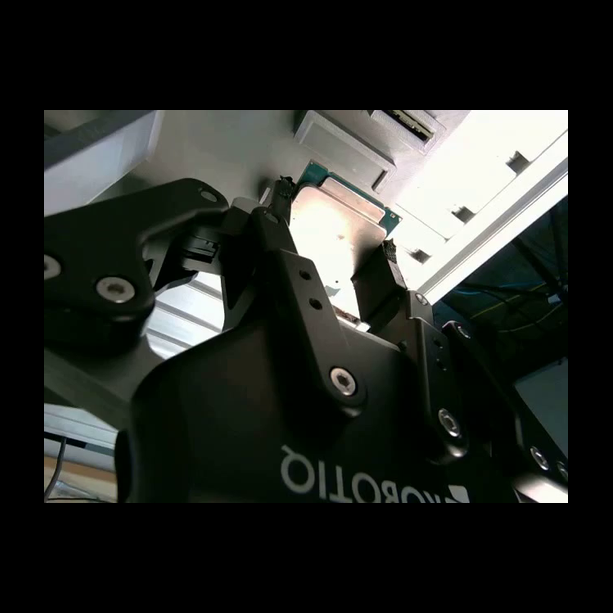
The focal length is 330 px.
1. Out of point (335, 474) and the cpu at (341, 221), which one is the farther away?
The cpu at (341, 221).
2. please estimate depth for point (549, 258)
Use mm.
Roughly 1163 millimeters.
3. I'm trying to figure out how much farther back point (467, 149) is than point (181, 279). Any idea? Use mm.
Roughly 69 millimeters.
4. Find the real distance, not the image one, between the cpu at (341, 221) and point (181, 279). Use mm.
Roughly 79 millimeters.
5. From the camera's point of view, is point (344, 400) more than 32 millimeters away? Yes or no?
Yes.
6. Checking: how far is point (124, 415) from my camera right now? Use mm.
Roughly 64 millimeters.
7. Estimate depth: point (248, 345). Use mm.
Roughly 76 millimeters.
